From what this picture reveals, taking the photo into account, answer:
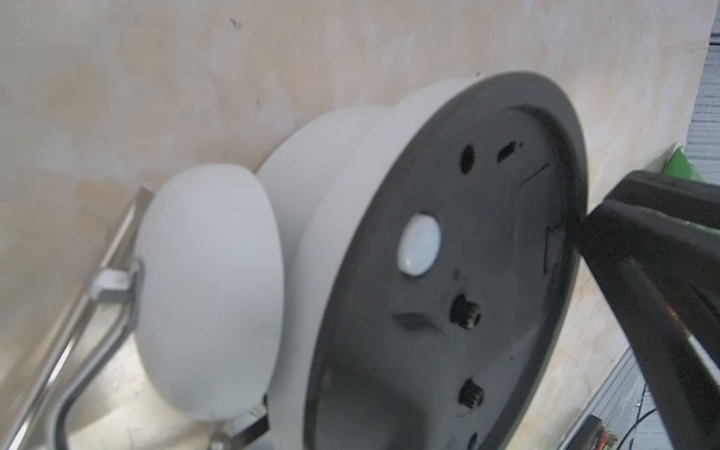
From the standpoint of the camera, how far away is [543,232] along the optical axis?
0.394ft

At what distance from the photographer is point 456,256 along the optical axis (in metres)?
0.094

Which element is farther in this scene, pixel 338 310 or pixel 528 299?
pixel 528 299

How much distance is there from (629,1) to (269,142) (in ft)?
0.842

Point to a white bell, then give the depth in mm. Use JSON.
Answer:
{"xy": [212, 288], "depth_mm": 67}

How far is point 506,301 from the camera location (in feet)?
0.381

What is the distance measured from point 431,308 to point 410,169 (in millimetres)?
32

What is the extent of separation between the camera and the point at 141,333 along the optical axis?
0.072 metres

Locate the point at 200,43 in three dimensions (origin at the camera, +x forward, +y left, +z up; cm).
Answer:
(8.9, 3.6, 3.9)

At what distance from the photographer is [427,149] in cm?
7.6

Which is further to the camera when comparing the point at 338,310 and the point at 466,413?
the point at 466,413

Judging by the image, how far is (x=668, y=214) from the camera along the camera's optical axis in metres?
0.124

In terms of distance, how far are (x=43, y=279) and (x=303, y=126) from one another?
7.4cm

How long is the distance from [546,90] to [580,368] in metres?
0.369

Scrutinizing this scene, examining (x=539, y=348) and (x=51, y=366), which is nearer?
(x=51, y=366)

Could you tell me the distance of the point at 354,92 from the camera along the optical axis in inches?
5.06

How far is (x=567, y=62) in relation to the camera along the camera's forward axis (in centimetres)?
23.3

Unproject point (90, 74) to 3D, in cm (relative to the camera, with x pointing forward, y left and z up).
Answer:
(7.4, 5.4, 2.8)
